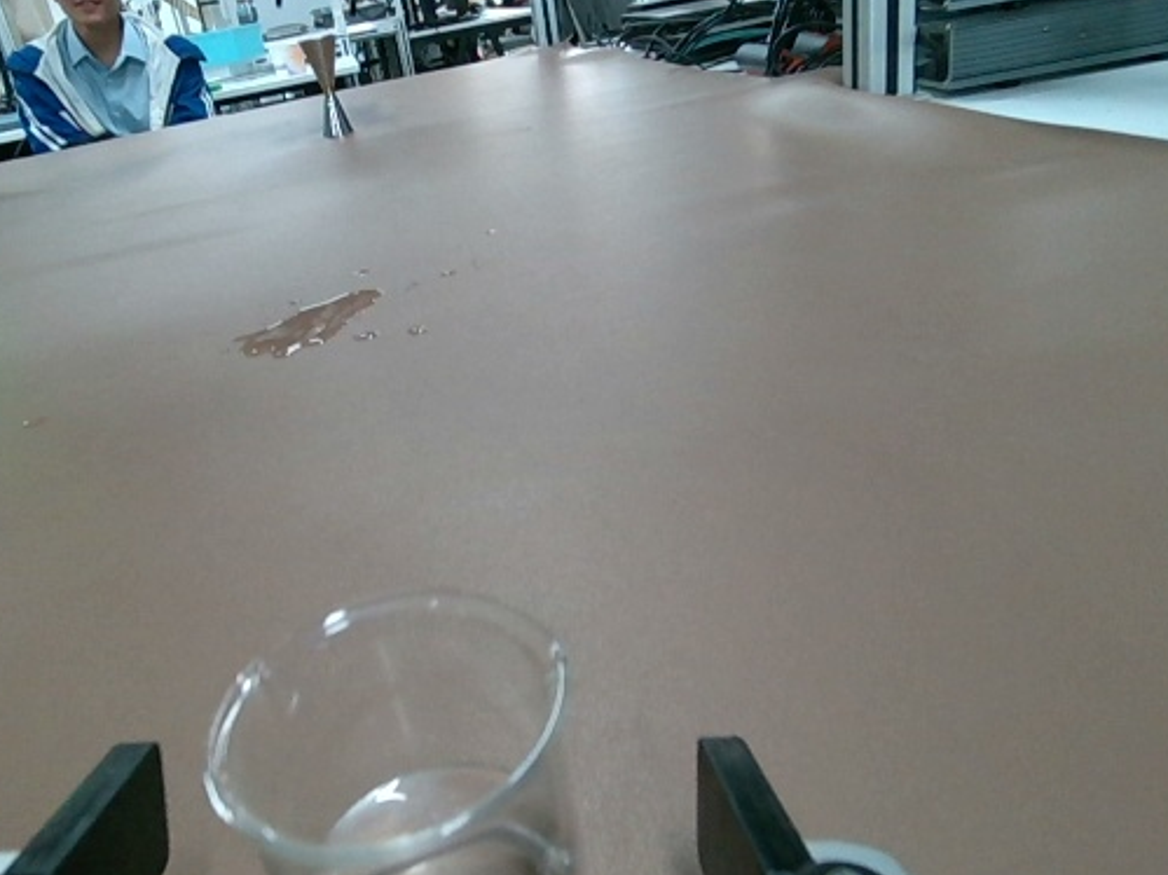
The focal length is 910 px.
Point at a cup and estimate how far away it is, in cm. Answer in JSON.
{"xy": [387, 749], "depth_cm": 19.6}
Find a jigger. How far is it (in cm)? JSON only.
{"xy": [340, 125], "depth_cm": 112.9}
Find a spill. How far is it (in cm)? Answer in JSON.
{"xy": [314, 324], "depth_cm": 47.1}
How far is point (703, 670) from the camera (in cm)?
20.0
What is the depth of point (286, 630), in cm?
24.0
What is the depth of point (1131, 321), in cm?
31.4
